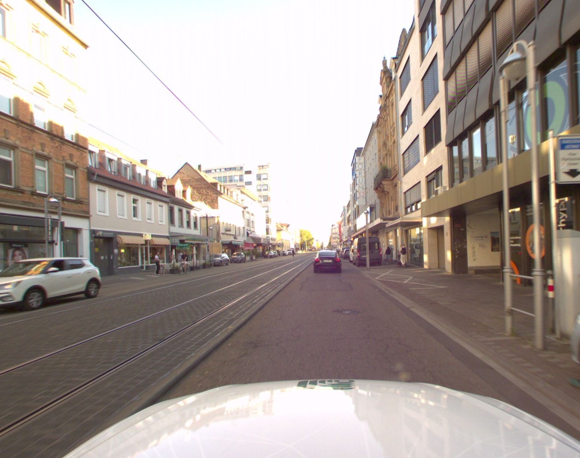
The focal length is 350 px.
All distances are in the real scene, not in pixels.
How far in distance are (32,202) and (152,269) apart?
14175 millimetres

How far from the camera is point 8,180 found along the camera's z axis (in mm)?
20442

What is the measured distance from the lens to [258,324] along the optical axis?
7294 mm

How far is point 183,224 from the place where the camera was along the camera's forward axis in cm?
4201

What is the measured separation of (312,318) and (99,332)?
411 cm

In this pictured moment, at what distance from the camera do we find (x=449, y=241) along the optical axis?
17939mm

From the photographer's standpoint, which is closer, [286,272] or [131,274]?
[286,272]

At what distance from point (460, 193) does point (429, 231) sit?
32.4ft

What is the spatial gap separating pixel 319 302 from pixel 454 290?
4.70 meters

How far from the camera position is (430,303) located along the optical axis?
8.71 meters

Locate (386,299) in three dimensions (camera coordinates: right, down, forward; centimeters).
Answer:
(286, 204, 990)

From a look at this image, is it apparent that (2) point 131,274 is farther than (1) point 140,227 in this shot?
No

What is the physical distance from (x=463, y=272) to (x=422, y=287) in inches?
251

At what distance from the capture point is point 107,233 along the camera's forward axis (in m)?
27.7

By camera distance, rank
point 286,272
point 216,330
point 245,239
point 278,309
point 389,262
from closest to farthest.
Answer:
1. point 216,330
2. point 278,309
3. point 286,272
4. point 389,262
5. point 245,239

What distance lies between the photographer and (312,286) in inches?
559

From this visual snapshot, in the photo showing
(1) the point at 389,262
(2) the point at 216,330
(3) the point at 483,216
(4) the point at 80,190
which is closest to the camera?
(2) the point at 216,330

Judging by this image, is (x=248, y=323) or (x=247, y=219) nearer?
(x=248, y=323)

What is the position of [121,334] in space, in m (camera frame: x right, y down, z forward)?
(-2.96, 1.88, 6.45)

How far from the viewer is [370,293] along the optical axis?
11.3 m

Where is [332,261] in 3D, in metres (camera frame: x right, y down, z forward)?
(2.75, 2.07, 21.86)

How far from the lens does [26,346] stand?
5.94 metres

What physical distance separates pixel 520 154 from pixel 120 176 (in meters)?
30.2
